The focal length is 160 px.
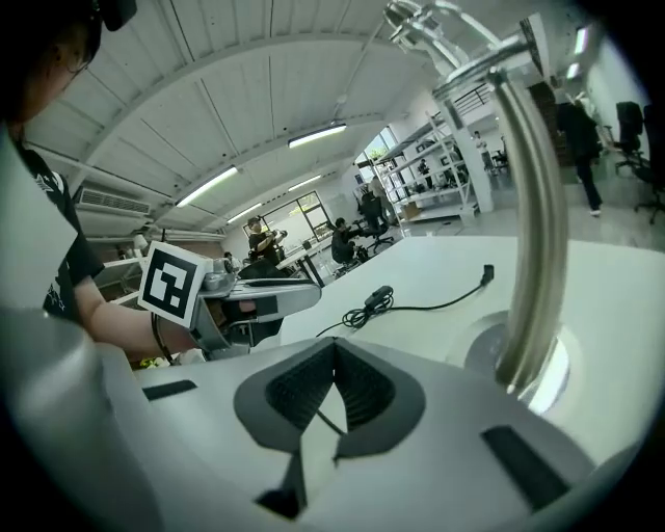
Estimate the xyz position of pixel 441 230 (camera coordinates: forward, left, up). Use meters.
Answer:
(2.450, -1.878, 0.576)

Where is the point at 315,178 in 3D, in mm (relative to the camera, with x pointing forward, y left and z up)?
(4510, 609, 2619)

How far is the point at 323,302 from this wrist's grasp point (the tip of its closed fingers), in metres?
0.386

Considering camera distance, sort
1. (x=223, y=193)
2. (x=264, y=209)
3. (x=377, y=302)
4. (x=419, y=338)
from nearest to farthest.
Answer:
1. (x=419, y=338)
2. (x=377, y=302)
3. (x=223, y=193)
4. (x=264, y=209)

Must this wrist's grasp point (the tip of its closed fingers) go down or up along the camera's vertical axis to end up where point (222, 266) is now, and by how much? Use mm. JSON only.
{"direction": "up", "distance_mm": 49}

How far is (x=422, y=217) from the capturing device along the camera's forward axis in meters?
3.148

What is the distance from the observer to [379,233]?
2.881 m

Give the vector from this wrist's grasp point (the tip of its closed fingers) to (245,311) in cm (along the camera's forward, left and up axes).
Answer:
(4.0, 8.6, 0.3)

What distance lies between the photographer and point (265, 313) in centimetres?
15.2

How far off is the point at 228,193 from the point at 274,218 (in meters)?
1.668

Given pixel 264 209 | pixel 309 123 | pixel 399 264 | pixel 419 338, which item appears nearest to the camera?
pixel 419 338

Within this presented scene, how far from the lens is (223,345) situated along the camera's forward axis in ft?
0.431

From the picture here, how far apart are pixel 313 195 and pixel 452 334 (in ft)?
17.197

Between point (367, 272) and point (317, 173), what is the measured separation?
4.899 meters

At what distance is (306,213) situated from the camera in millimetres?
4885

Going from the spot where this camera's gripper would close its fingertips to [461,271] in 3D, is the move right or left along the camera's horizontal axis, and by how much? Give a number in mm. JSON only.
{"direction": "right", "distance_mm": 274}

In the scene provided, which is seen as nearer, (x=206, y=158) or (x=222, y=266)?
(x=222, y=266)

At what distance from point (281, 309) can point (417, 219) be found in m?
3.762

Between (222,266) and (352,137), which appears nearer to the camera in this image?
(222,266)

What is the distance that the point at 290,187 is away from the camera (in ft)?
14.741

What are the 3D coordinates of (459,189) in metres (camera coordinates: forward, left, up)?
(2.042, -2.046, 1.199)

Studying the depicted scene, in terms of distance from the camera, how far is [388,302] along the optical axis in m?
0.311

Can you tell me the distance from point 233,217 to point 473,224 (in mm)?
5742

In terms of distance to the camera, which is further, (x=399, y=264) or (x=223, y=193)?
(x=223, y=193)

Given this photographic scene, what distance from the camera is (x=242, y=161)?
90.92 inches

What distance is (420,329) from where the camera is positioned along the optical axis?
22.1cm

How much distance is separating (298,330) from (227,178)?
3.698 metres
